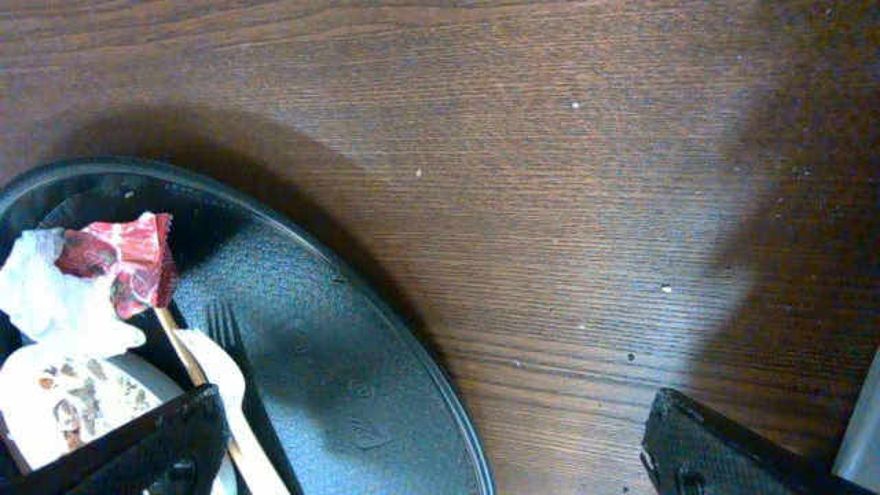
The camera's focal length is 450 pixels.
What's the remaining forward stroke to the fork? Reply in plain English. Roughly 12.9 cm.
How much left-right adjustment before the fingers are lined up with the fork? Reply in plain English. For the fork: 12.3 cm to the left.
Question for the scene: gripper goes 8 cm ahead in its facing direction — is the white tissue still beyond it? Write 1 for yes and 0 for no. 1
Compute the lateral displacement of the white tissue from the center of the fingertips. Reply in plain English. Around 20.7 cm to the left.
